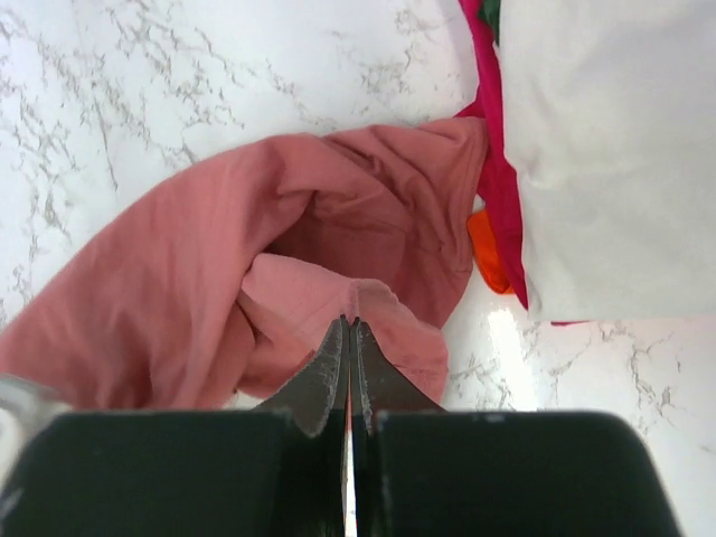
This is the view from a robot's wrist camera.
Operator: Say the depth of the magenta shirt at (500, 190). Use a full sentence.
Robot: From the lens, the magenta shirt at (500, 190) is about 28.5 centimeters away.
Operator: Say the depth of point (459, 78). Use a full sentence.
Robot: From the lens, point (459, 78) is about 31.5 centimeters away.
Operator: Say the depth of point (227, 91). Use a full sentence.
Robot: From the lens, point (227, 91) is about 35.5 centimeters away.
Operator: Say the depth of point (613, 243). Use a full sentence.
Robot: From the lens, point (613, 243) is about 20.6 centimeters away.
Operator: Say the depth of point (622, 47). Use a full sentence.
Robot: From the lens, point (622, 47) is about 19.2 centimeters away.
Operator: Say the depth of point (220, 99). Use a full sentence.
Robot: From the lens, point (220, 99) is about 35.6 centimeters away.
